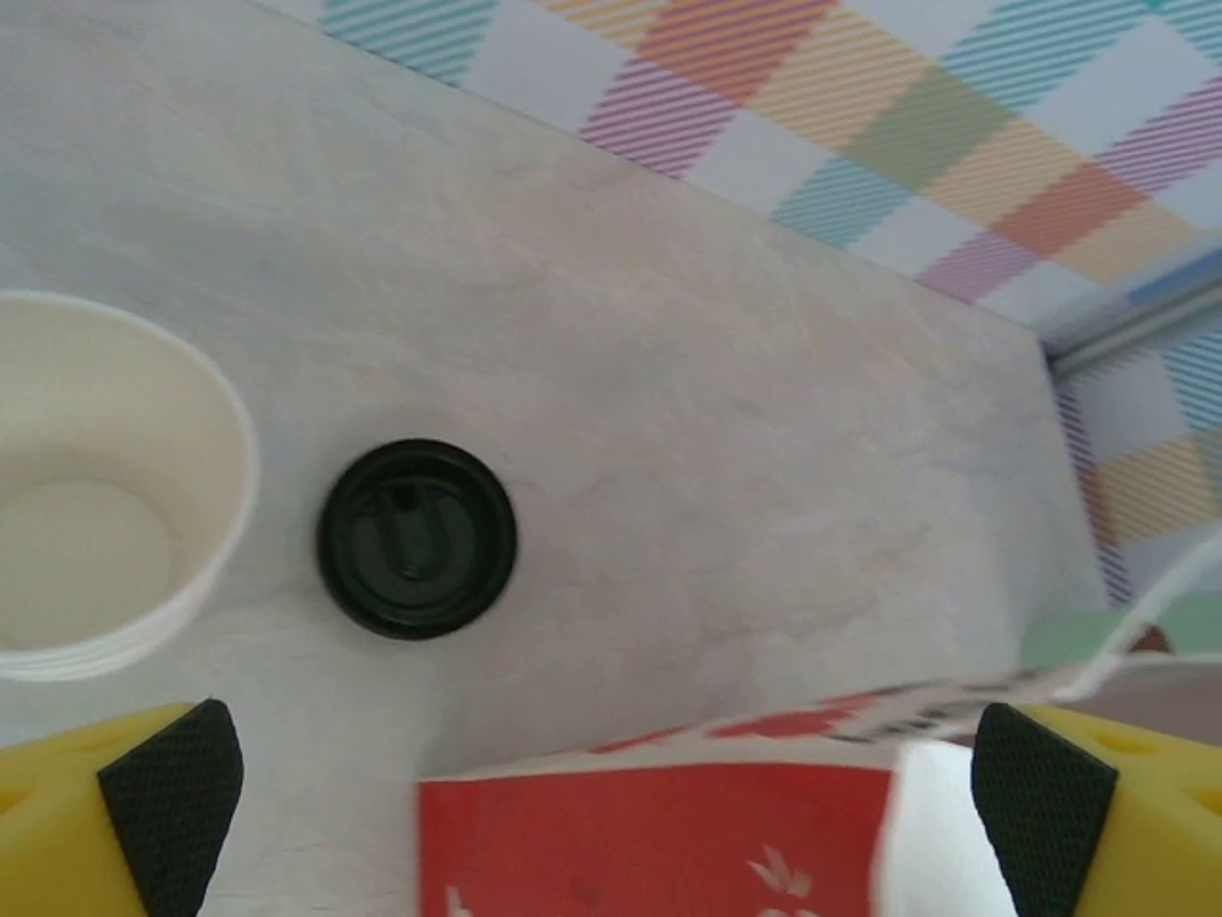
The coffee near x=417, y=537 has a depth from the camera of 351 mm.
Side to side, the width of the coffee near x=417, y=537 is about 88 mm.
